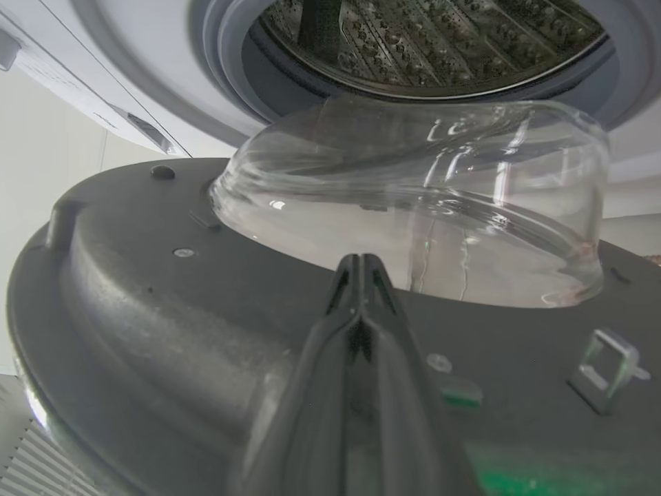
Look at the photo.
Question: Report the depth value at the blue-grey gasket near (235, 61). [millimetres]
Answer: approximately 271 mm

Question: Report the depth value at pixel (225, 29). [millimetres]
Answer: approximately 227 mm

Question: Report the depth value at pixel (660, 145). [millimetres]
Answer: approximately 276 mm

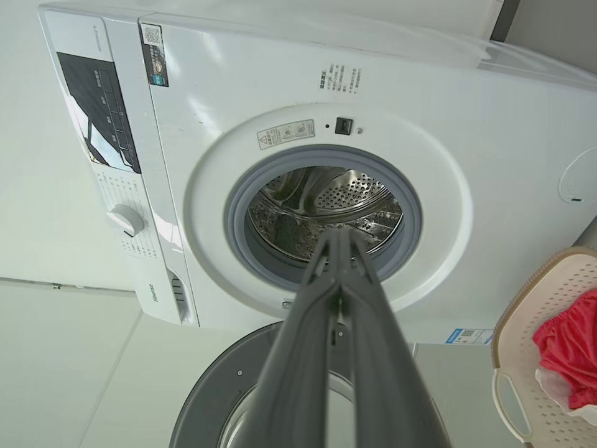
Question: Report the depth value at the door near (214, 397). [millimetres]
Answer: approximately 588 mm

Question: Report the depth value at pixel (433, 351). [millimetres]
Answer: approximately 1106 mm

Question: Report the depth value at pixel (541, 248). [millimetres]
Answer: approximately 511 mm

